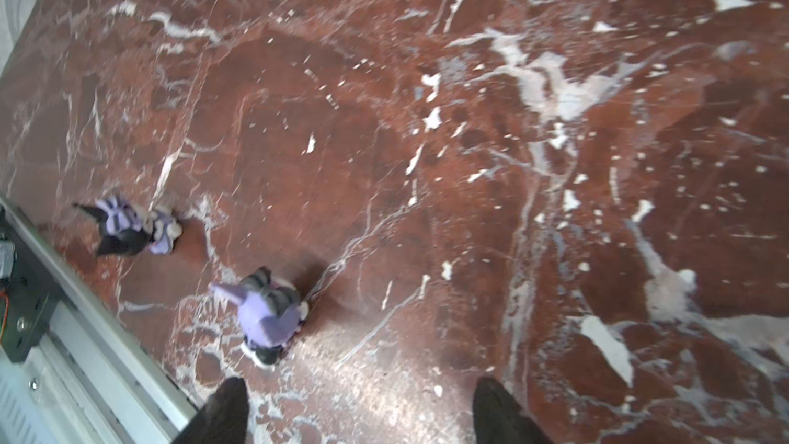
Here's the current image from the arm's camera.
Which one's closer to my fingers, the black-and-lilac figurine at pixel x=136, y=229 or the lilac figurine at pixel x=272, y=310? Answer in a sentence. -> When the black-and-lilac figurine at pixel x=136, y=229 and the lilac figurine at pixel x=272, y=310 are compared by distance to the fingertips, the closer is the lilac figurine.
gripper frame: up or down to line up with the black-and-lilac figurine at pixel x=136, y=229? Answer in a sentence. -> For pointing at the black-and-lilac figurine at pixel x=136, y=229, the required vertical shift in the end effector's frame is down.
